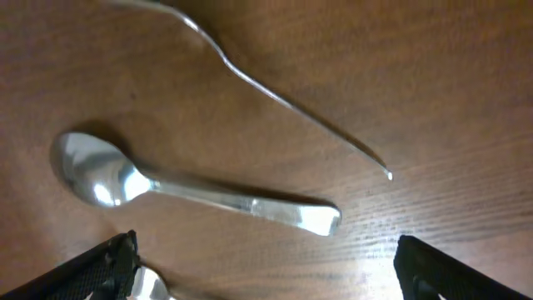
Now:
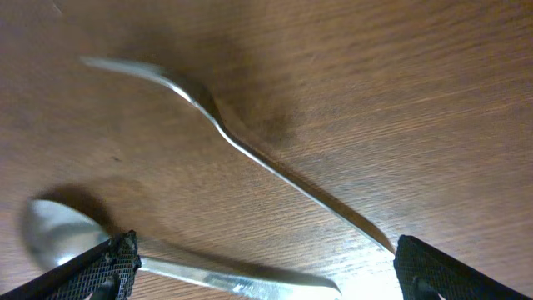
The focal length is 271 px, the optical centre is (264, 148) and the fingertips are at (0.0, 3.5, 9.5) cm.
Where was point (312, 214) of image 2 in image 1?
[313, 142]
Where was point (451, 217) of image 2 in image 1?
[443, 142]
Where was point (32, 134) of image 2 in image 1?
[54, 74]
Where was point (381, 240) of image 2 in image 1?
[378, 161]
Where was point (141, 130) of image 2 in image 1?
[153, 67]
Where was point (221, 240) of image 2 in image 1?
[232, 168]
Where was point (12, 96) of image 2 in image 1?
[32, 37]
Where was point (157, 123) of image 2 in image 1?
[167, 60]
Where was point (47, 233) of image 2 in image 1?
[78, 166]
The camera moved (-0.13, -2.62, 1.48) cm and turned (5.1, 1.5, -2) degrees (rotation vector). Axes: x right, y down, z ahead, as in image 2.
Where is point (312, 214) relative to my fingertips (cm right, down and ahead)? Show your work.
Match in image 1: (313, 142)
Lens distortion: small
With the camera's turn undone = (313, 142) rotated by (-5.1, -1.5, 2) degrees = (306, 168)
Shift in y = 168 - 214 = -46 px
Pixels from centre = 168 - 148 = 20 px
Depth = (focal length · move down - pixels from centre · move ahead) / shift = (271 · (-2.62) - 20 · 1.48) / (-46) = (-710.02 - 29.6) / (-46) = -739.62 / (-46) = 16.1 cm
Right of the camera = (x - centre x) · depth / focal length = (312 - 264) · 16.1 / 271 = 2.9 cm
Down from the camera = (y - centre y) · depth / focal length = (214 - 148) · 16.1 / 271 = 3.9 cm
From the fingertips = (right, down, depth) - fingertips = (2.9, 3.9, 16.1) - (0.0, 3.5, 9.5) = (2.9, 0.4, 6.6) cm
Between the fingers? no
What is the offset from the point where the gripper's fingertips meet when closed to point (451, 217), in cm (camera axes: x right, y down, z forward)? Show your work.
Match in image 1: (443, 142)
Lens distortion: small
With the camera's turn undone = (443, 142) rotated by (-5.1, -1.5, 2) degrees = (433, 172)
Shift in y = 172 - 217 = -45 px
Pixels from centre = 172 - 148 = 24 px
Depth = (focal length · move down - pixels from centre · move ahead) / shift = (271 · (-2.62) - 24 · 1.48) / (-45) = (-710.02 - 35.52) / (-45) = -745.54 / (-45) = 16.6 cm
Right of the camera ≈ 11.6 cm
Down from the camera ≈ 4.3 cm
From the fingertips = (right, down, depth) - fingertips = (11.6, 4.3, 16.6) - (0.0, 3.5, 9.5) = (11.6, 0.8, 7.1) cm
Between the fingers? no
